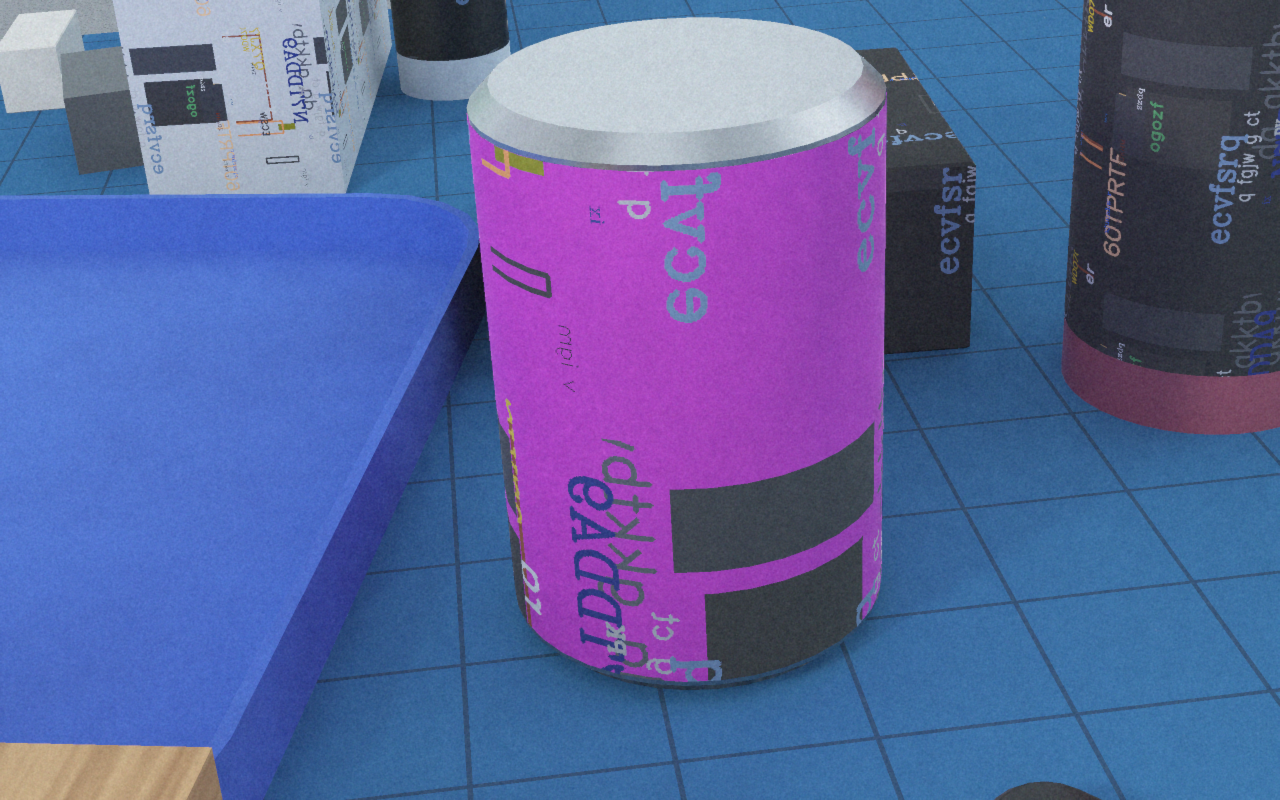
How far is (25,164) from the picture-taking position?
2.049ft

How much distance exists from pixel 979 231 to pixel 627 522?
9.53 inches

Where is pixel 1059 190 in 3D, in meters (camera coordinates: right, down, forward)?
(0.129, -0.064, 0.552)

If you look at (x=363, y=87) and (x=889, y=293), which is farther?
(x=363, y=87)

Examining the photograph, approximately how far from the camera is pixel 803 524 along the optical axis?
1.060ft

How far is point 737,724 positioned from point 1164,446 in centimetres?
13.9

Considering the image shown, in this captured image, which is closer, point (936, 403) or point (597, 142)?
point (597, 142)

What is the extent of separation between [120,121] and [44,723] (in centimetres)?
32.0

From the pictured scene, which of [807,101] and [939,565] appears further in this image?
[939,565]

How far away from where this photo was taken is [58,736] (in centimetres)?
33.1

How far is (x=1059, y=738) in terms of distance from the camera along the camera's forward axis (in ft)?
1.05

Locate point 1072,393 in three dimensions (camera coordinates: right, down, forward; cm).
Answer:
(10.5, -0.2, 43.5)

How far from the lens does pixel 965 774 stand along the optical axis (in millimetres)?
313

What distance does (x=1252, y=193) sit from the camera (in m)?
0.39

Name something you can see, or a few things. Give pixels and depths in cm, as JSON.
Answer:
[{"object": "block", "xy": [100, 110], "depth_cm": 60.5}]

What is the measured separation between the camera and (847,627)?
1.123ft

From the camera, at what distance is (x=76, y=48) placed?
2.314 feet

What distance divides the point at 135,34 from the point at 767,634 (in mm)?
326
